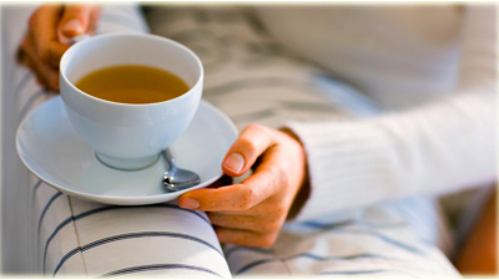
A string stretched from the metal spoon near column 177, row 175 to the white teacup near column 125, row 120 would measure 63 millimetres.
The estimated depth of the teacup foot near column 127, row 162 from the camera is 519 millimetres.
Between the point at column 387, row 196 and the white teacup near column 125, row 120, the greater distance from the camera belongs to the point at column 387, row 196.
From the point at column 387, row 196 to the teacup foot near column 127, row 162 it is 261 millimetres.
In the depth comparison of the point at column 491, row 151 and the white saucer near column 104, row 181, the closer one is the white saucer near column 104, row 181.
